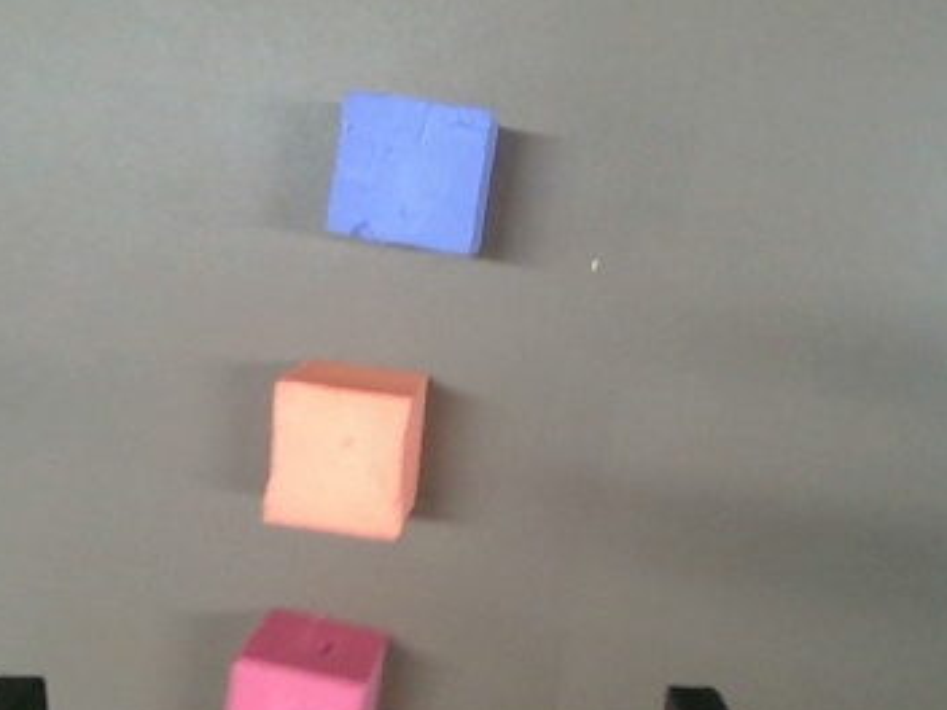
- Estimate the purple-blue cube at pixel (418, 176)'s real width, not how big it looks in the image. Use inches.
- Probably around 2.5 in.
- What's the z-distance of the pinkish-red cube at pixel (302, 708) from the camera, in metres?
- Close to 0.462 m.
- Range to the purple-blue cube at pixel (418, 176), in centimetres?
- Estimated at 42.5 cm.
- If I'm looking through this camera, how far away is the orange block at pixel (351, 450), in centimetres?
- The orange block at pixel (351, 450) sits about 44.1 cm away.
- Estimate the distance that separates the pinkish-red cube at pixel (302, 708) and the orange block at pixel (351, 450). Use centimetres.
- Somewhere around 12.1 cm.
